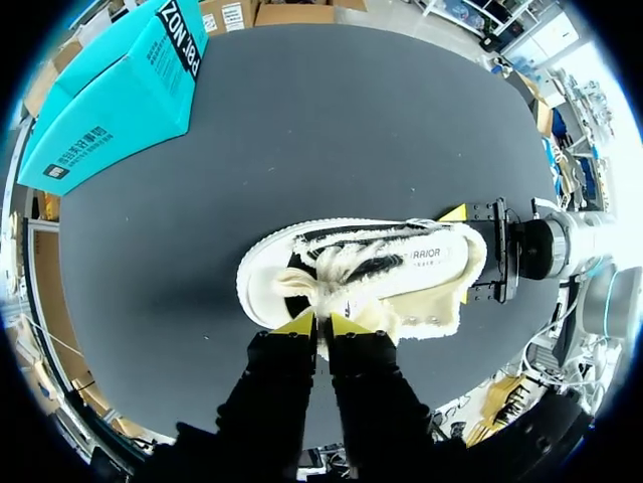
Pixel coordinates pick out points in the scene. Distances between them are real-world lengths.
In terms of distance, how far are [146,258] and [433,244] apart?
0.327 metres

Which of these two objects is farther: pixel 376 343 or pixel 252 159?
pixel 252 159

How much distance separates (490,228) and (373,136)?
0.734 ft

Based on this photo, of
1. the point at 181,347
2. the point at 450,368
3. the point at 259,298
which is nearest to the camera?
the point at 259,298

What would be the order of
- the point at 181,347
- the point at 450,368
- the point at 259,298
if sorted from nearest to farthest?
the point at 259,298 → the point at 181,347 → the point at 450,368

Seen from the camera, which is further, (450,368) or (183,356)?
(450,368)

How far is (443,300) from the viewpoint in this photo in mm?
178

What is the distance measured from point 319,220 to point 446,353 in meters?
0.258

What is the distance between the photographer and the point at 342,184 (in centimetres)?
22.1

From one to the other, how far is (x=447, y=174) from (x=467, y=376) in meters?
0.332

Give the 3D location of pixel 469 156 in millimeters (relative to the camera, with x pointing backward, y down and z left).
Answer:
(-250, -120, -221)

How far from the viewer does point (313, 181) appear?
0.218 m

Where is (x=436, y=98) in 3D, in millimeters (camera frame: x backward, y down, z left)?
(-249, -218, -179)

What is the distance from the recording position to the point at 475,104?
0.265 metres

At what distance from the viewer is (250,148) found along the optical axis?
0.691 feet

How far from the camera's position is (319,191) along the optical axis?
0.218 m

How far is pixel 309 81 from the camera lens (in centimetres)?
22.4

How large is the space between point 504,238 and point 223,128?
1.208 ft

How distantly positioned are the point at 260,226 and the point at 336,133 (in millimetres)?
134

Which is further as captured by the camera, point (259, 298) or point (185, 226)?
point (185, 226)

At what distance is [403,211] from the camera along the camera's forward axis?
9.04 inches

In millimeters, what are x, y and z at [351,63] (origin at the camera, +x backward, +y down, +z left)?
(-233, -250, -40)

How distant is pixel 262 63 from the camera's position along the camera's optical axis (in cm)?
21.7
